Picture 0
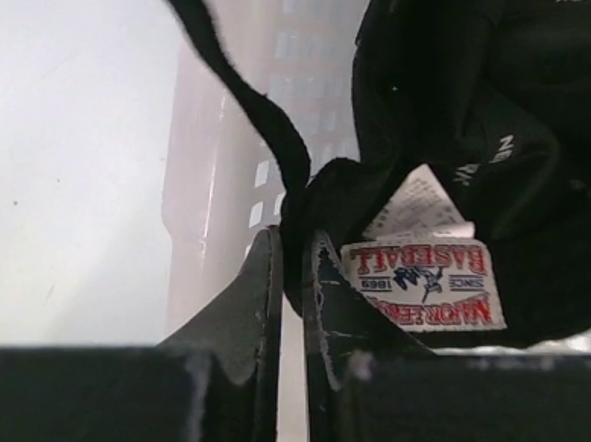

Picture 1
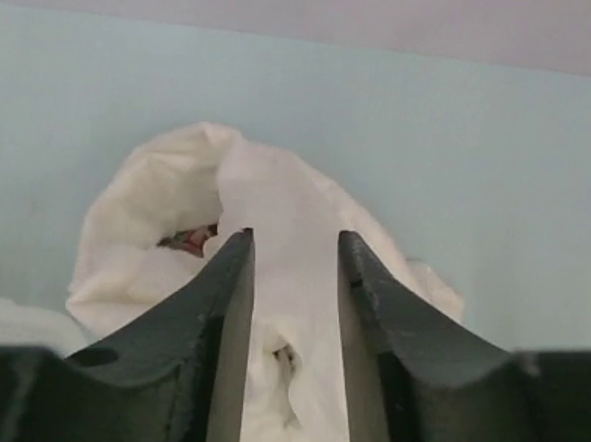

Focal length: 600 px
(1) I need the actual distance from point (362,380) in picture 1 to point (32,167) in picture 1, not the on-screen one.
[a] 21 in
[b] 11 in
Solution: [a] 21 in
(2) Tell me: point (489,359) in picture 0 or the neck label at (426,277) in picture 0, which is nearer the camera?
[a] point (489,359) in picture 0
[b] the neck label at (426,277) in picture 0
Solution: [a] point (489,359) in picture 0
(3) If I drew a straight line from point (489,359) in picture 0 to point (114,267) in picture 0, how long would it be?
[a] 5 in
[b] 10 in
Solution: [b] 10 in
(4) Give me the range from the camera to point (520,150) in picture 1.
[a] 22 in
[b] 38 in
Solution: [a] 22 in
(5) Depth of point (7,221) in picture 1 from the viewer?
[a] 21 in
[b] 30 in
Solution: [a] 21 in
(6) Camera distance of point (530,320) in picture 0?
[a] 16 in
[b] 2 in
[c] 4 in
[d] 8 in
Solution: [d] 8 in
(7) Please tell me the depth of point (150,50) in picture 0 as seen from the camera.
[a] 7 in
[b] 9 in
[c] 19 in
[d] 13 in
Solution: [b] 9 in
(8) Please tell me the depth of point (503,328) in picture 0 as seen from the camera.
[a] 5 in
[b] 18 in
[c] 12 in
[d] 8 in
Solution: [d] 8 in
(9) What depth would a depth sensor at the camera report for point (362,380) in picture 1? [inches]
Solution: 4 in
